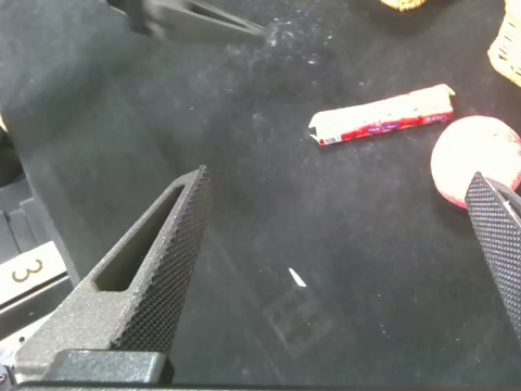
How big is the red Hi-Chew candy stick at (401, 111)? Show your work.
Physical size ≈ 12.6 cm
Opposite edges: (316, 131), (449, 101)
Size in the image = √((449 - 316)² + (131 - 101)²) = 136 px
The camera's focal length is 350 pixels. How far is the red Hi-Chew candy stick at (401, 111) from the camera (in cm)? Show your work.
Depth = focal length · physical size / size in the image = 350 · 12.6 / 136 = 32.4 cm
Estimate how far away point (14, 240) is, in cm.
45.5
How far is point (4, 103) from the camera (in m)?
0.496
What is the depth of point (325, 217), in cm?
33.3
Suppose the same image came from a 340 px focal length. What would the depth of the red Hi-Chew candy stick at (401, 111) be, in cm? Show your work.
Depth = focal length · physical size / size in the image = 340 · 12.6 / 136 = 31.5 cm
